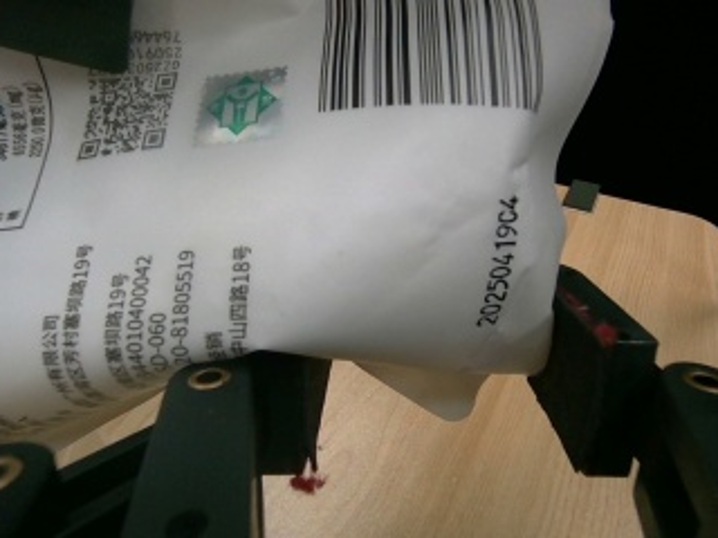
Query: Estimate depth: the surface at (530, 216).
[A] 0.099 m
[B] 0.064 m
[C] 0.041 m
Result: B
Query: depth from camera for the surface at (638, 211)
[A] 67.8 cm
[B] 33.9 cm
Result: B
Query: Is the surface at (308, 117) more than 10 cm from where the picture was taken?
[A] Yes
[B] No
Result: B
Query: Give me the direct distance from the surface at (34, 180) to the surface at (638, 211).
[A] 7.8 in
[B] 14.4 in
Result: B
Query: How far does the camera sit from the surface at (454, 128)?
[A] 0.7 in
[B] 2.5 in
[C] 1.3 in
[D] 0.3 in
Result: B
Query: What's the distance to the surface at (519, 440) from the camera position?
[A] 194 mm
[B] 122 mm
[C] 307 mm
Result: A
